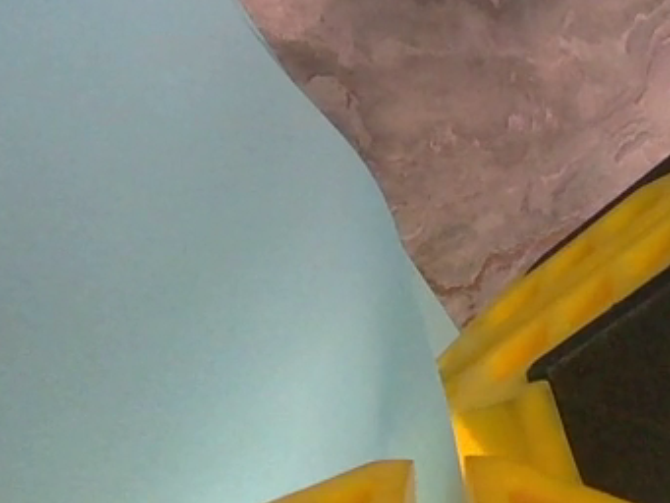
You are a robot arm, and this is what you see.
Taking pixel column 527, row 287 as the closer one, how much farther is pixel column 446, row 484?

0.028 meters

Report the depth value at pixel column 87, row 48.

0.124 meters

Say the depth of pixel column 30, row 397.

0.116 meters

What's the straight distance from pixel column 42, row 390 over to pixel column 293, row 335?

0.041 meters

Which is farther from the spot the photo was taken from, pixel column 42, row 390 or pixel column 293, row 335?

Pixel column 293, row 335

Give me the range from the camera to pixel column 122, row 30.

0.127 meters

